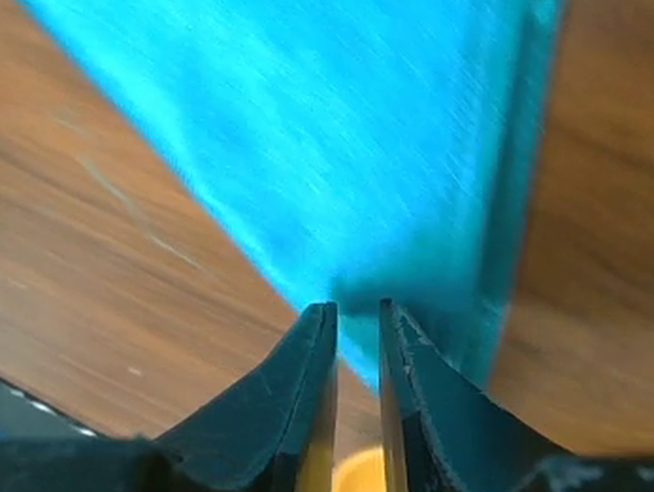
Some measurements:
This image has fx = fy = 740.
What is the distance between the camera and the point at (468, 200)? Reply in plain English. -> Roughly 0.135 m.
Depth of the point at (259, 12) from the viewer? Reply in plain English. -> It's about 0.131 m away.
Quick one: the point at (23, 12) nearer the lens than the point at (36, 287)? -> Yes.
